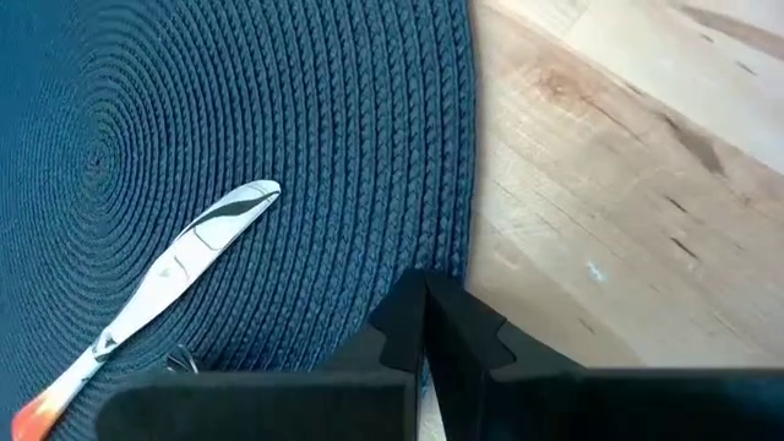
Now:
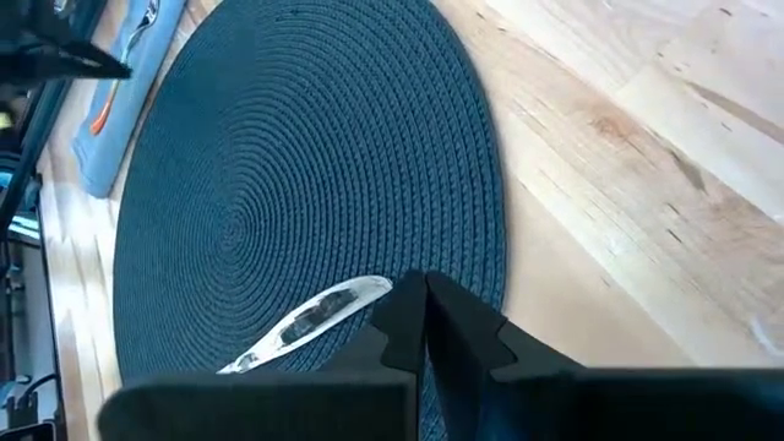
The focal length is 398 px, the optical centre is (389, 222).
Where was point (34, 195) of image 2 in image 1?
out of view
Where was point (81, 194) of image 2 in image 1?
out of view
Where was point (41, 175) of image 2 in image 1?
out of view
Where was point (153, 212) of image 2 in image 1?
out of view
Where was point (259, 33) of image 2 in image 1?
out of view
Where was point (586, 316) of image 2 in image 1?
hidden
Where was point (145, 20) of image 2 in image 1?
out of view
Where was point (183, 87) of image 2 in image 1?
out of view
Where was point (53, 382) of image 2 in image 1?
out of view
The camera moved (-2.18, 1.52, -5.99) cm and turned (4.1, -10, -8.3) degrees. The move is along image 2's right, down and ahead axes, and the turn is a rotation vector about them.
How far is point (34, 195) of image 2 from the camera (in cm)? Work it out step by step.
Same point in image 1: out of view, so can't triangulate
Depth by eye ≈ 56.9 cm
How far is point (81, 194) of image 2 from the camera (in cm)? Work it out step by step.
Same point in image 1: out of view, so can't triangulate
Depth by eye ≈ 45.5 cm
